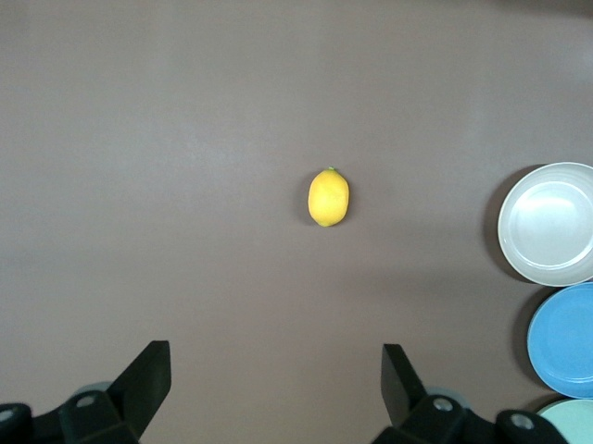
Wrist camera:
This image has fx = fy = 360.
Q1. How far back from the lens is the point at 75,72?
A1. approx. 59.4 centimetres

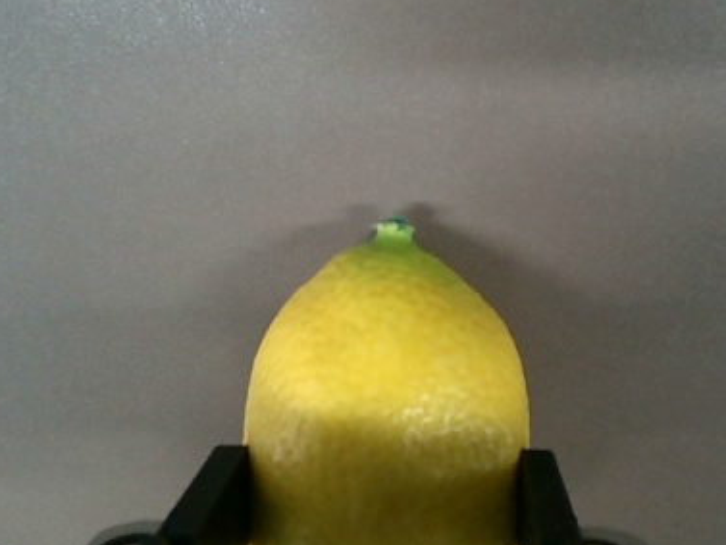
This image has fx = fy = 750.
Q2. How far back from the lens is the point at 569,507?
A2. approx. 13.3 centimetres

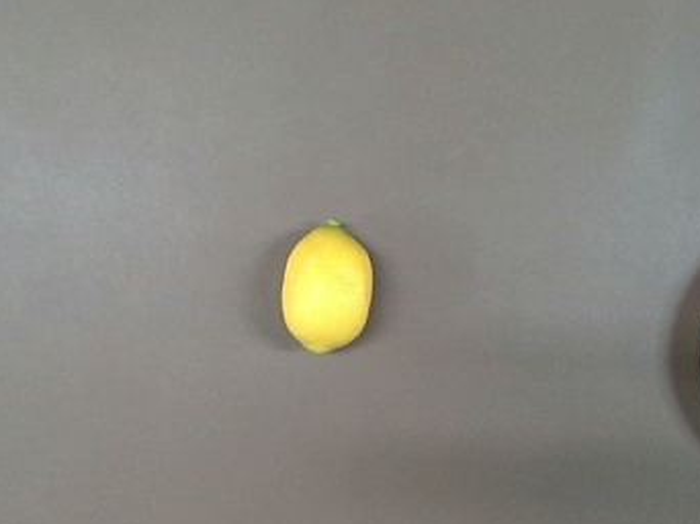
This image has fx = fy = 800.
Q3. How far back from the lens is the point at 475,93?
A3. approx. 60.8 centimetres

